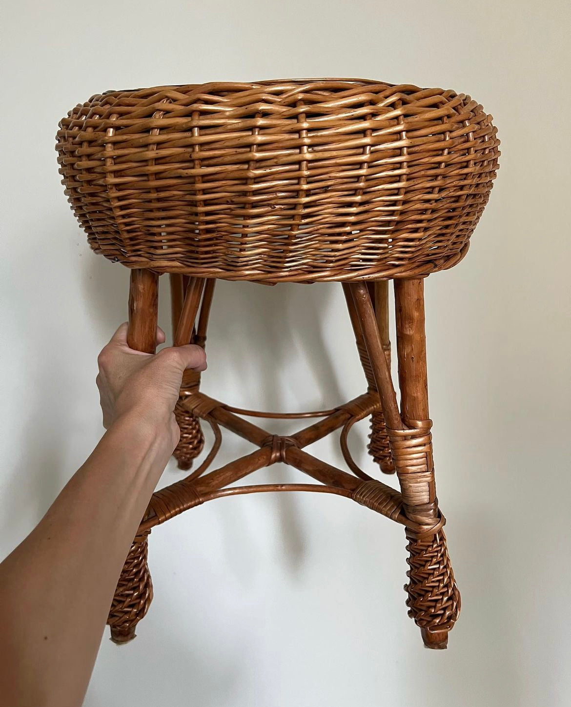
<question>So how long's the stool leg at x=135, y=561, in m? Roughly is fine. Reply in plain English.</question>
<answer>Measured end to end, the stool leg at x=135, y=561 is approximately 0.32 m.</answer>
